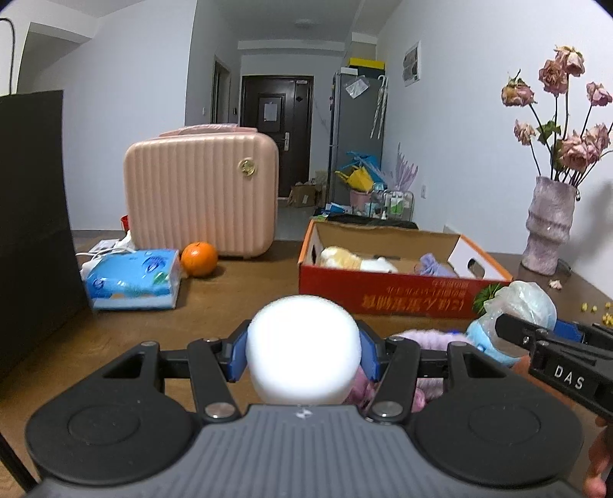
Quick one: the spot at (308, 49) nearer the lens than the spot at (188, 321)? Write 1 for yes and 0 for no. Answer: 0
Estimate the true distance between the spot at (284, 164) and the spot at (386, 42). No need to be exact. Answer: 2.7 m
Tell me how far into the scene the spot at (74, 195) sits, measured from the camera. No need to be exact. Answer: 2.5 m
